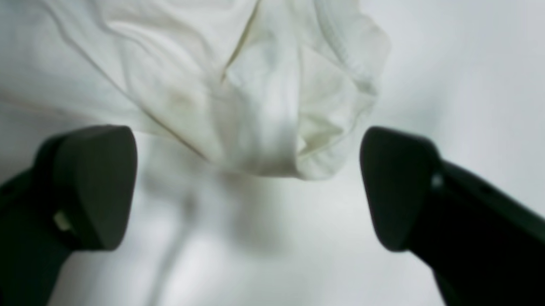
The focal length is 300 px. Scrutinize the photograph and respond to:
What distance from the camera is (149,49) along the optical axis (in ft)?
0.593

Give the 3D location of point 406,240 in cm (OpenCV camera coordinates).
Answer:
(3.3, 2.2, 7.5)

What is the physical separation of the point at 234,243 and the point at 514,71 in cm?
23.1

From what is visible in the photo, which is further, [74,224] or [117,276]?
[117,276]

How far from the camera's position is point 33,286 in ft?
0.186

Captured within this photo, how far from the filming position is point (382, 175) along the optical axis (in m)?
0.085

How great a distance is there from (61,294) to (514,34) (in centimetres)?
35.8

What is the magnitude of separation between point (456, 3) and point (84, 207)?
0.855ft

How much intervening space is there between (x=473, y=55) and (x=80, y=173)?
9.99 inches

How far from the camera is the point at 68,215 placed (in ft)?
0.204

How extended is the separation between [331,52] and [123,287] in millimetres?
204

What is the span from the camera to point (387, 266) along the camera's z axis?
0.203 metres

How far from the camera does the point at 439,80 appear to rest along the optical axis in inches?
8.58

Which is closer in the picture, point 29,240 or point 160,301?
point 29,240

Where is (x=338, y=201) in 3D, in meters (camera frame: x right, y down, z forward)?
(0.043, 0.032, 0.199)

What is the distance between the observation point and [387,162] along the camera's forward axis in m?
0.082

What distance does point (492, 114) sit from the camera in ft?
0.731

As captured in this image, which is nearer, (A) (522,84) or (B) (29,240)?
(B) (29,240)

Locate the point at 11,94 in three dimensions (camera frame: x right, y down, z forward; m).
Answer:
(-0.165, -0.037, 0.172)

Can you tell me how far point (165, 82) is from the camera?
0.182m

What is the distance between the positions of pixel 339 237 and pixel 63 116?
0.637 ft
